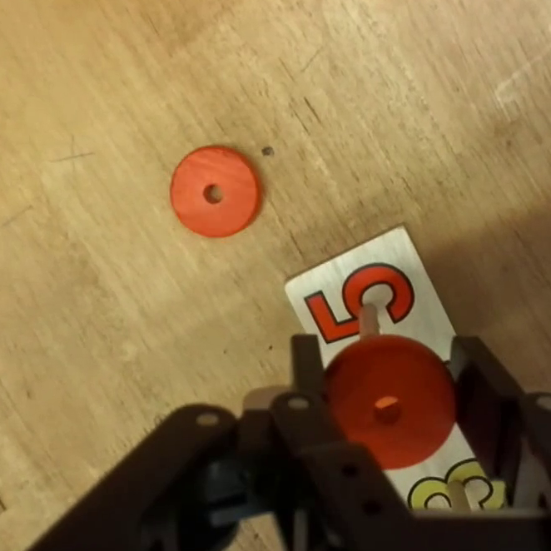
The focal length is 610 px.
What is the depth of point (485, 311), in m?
0.247
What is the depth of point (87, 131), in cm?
25.8
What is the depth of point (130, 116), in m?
0.254
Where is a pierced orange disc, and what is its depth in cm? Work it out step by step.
Position in the image: (213, 181)
Edges: (191, 153), (238, 232)
Apparent size = sqrt((238 - 191)**2 + (232 - 153)**2) = 92 px
True size ~ 3.6 cm
Depth = focal length * true size / apparent size = 610 * 3.6 / 92 = 23.9 cm
